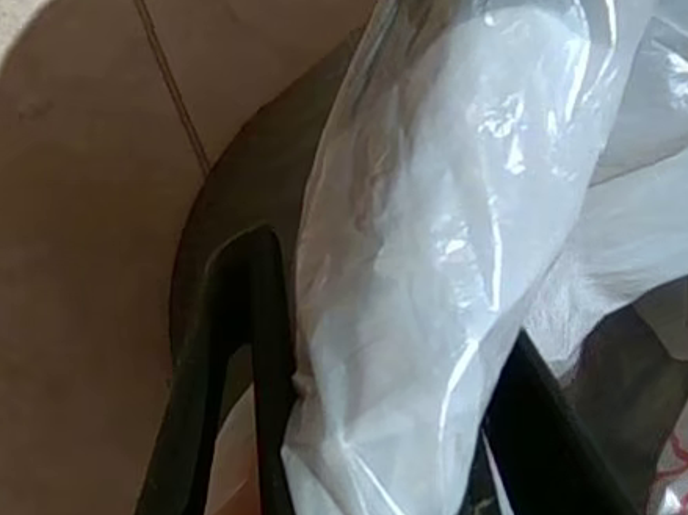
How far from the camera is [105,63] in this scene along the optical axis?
0.345 meters

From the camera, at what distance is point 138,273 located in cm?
35.2

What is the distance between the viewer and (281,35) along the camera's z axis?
369mm

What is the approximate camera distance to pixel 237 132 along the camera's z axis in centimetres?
36.4

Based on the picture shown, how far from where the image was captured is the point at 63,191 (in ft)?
1.117

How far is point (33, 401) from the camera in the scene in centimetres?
33.9

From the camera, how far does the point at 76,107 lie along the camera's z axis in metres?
0.341

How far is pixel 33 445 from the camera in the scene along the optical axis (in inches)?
13.36
